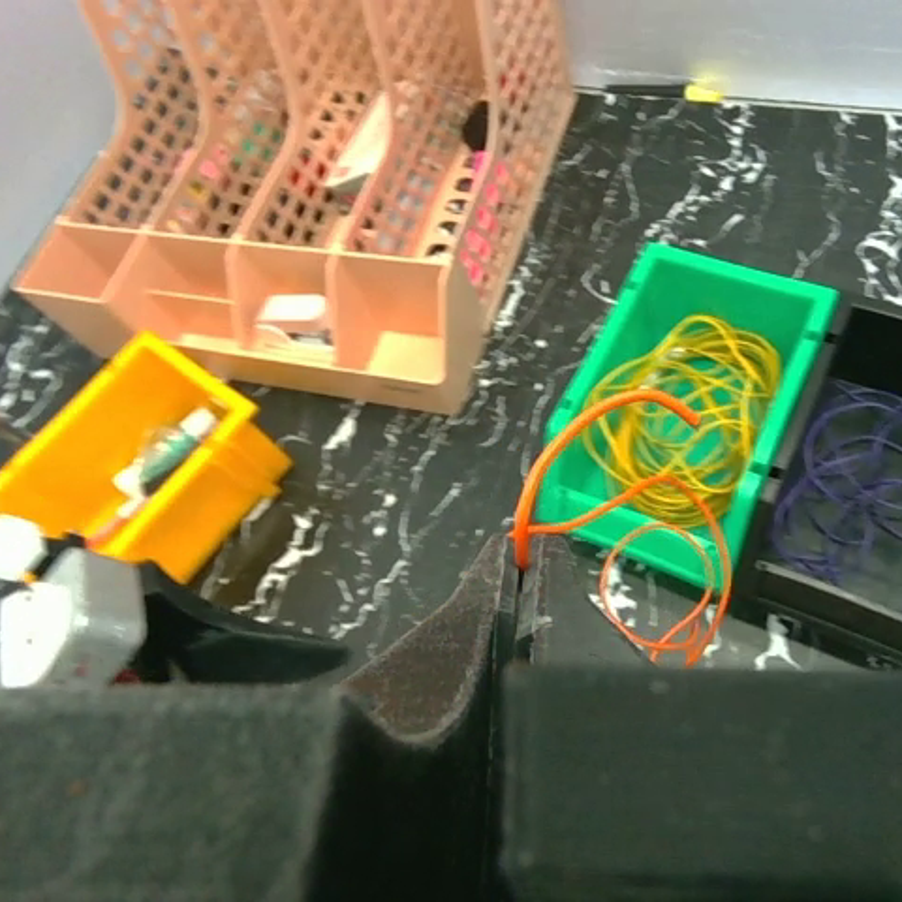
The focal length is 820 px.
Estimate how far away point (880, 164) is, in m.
0.606
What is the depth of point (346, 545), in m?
0.540
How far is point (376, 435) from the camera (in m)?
0.576
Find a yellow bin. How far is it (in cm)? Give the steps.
Position in the image: (53, 489)
Endpoints: (70, 403), (215, 548)
Apparent size = √((215 - 70)² + (548 - 403)²) = 205 px
Actual size ≈ 13.3 cm
Distance from the camera = focal length · actual size / apparent size = 820 · 13.3 / 205 = 53.2 cm
